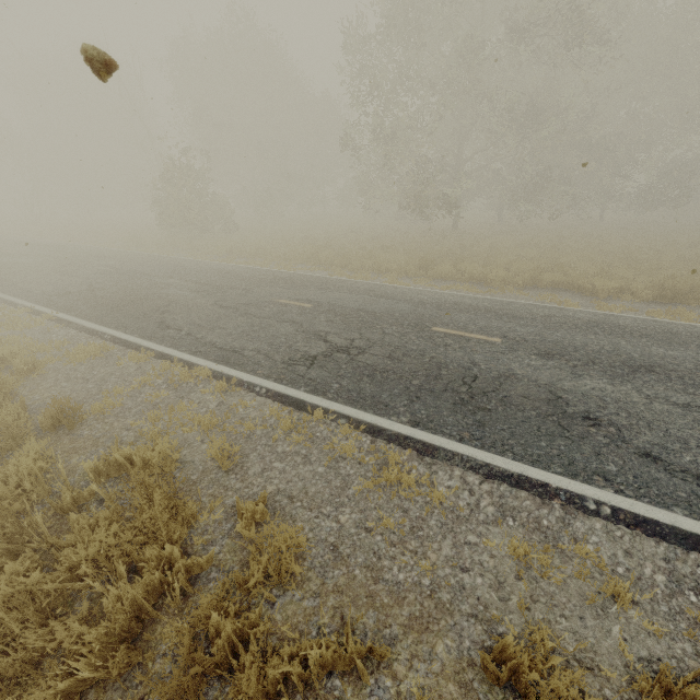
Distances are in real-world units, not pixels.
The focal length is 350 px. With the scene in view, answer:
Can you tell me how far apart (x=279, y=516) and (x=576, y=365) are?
5.76m

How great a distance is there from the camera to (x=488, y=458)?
14.6 ft

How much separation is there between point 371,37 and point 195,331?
1837cm

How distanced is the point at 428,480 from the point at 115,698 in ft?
10.8

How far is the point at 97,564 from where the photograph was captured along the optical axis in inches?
137

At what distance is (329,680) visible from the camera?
2.62 meters

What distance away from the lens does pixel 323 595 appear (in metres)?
3.16

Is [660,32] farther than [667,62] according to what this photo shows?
Yes

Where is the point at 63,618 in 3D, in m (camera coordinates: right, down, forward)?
(-2.29, 2.15, 2.80)

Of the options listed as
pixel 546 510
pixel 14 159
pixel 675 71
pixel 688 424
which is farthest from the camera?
pixel 14 159

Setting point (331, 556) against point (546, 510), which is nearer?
point (331, 556)

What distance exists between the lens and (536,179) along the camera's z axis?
935 inches

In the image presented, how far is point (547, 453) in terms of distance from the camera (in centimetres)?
450

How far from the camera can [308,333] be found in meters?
8.07

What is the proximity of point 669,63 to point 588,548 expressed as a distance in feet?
98.6

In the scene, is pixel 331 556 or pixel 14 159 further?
pixel 14 159

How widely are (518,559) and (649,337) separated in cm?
679

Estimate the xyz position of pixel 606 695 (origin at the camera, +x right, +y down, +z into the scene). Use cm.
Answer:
(184, 248, 252)

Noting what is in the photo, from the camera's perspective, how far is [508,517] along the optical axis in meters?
3.84

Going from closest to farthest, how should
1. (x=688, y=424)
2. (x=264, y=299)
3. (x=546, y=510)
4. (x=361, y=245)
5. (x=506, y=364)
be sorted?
(x=546, y=510)
(x=688, y=424)
(x=506, y=364)
(x=264, y=299)
(x=361, y=245)

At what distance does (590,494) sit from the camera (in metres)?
3.93
